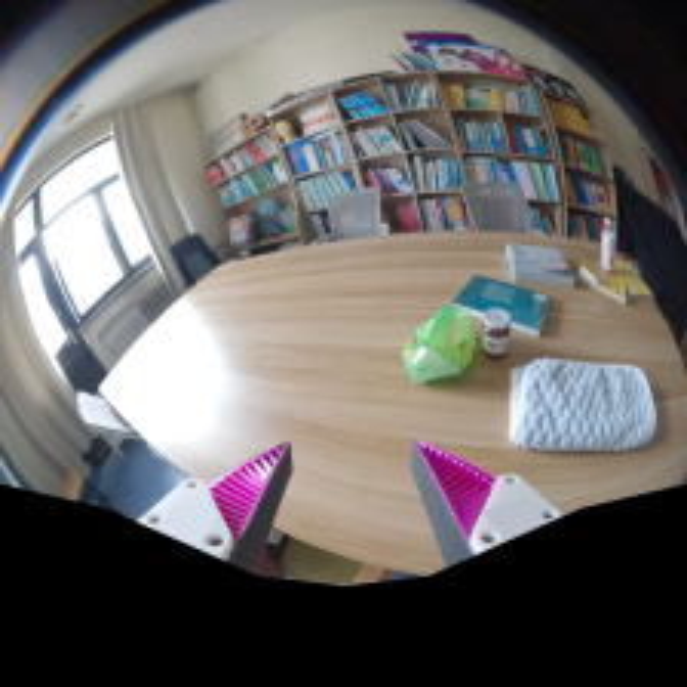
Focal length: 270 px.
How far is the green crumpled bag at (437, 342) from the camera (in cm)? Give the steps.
True size ~ 11.3 cm
Edge pixels: (421, 326), (465, 370)
Apparent size = sqrt((465 - 421)**2 + (370 - 326)**2) = 62 px
Distance from the camera = focal length * true size / apparent size = 270 * 11.3 / 62 = 49.2 cm
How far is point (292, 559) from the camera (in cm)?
58.2
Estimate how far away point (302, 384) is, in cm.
58.6
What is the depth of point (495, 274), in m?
0.713
